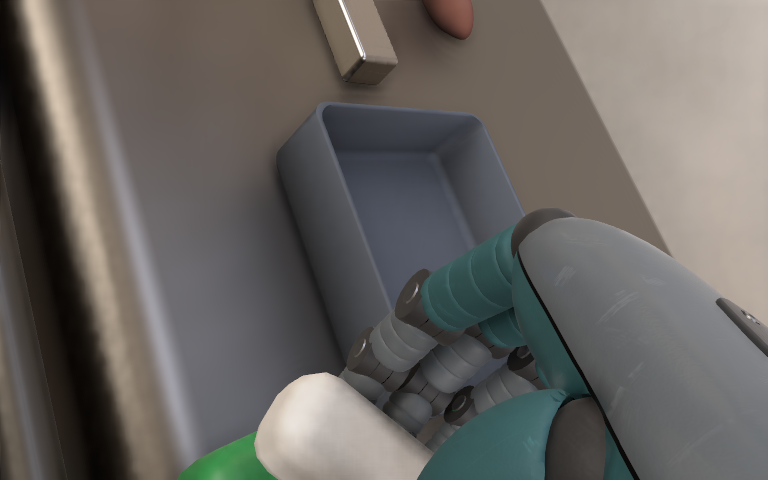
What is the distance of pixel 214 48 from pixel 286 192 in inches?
3.48

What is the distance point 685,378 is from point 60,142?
0.268 metres

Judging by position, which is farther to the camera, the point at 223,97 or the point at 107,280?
the point at 223,97

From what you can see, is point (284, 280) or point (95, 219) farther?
point (284, 280)

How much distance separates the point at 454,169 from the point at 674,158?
87.9cm

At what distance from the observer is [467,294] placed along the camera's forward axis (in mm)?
157

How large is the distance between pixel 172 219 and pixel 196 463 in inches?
4.27

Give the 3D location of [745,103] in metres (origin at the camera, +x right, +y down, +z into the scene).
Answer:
(0.575, -0.217, 1.048)

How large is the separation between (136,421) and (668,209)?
1089 millimetres

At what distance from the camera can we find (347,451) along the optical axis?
0.548ft

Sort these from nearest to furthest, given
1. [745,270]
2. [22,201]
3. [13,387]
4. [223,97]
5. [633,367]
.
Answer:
[633,367]
[13,387]
[22,201]
[223,97]
[745,270]

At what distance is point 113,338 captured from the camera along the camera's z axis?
0.254 meters

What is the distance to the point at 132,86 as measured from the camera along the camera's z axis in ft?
0.991

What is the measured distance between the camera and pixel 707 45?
1.084m

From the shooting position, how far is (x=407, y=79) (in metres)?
0.433

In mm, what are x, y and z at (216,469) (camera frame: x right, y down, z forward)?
(-53, 72, 207)

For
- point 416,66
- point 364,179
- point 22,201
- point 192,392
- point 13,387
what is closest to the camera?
point 13,387

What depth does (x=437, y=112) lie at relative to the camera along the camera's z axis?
35.6cm

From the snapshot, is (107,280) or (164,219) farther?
(164,219)

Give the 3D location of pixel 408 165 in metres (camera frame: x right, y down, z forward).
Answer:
(0.014, -0.044, 0.389)

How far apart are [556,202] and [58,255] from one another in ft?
1.086

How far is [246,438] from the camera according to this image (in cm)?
22.3

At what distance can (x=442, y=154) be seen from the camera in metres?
0.401
